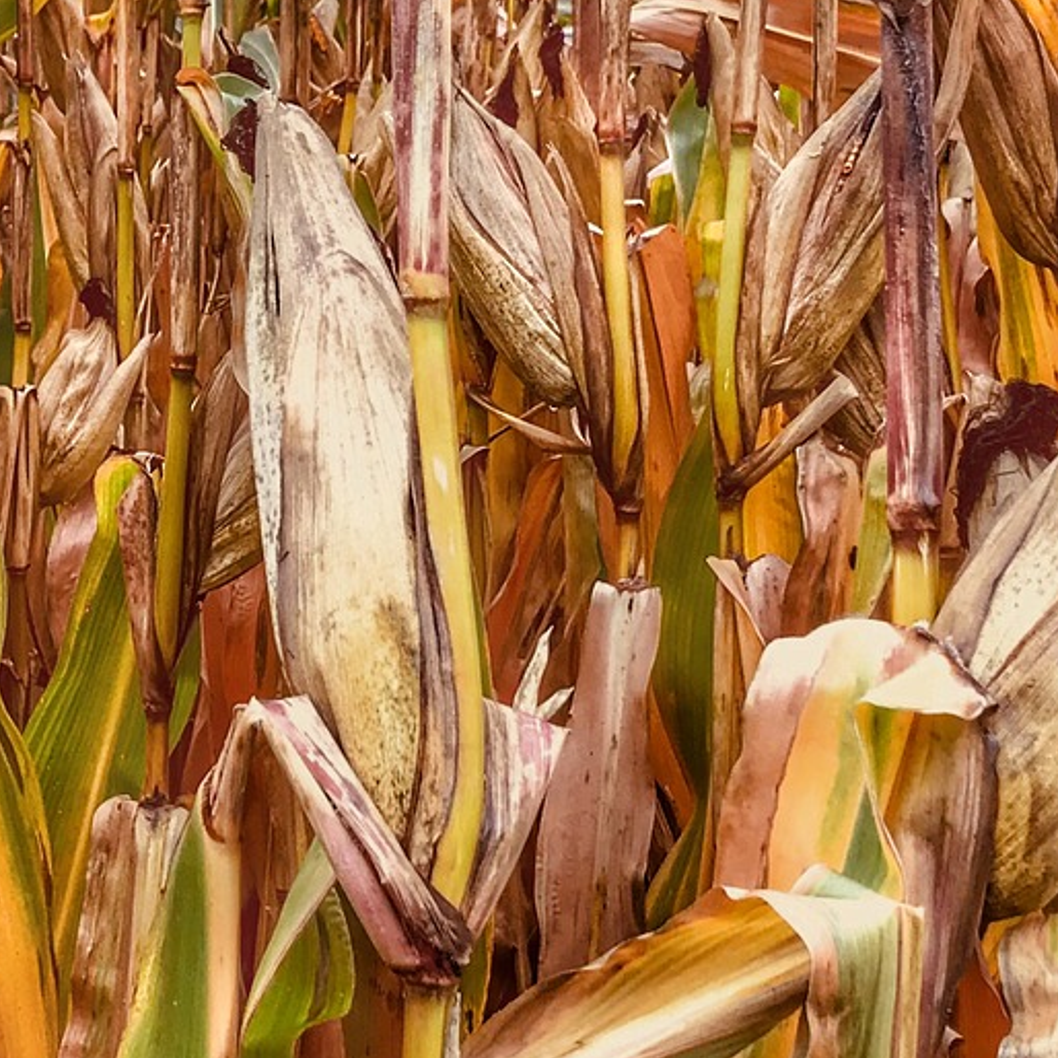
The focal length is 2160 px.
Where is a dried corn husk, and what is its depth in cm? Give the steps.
Location: (334, 460)
Endpoints: (287, 108), (404, 834)
Size in the image = sqrt((404 - 287)^2 + (834 - 108)^2) = 735 px
True size ≈ 22.8 cm
Distance = focal length * true size / size in the image = 2160 * 22.8 / 735 = 67.0 cm
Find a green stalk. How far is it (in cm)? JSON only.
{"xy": [744, 161], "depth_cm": 91.1}
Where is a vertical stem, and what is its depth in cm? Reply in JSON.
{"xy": [437, 371], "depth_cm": 68.8}
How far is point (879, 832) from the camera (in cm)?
63.6
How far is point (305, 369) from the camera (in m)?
0.676
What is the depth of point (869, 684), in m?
0.646
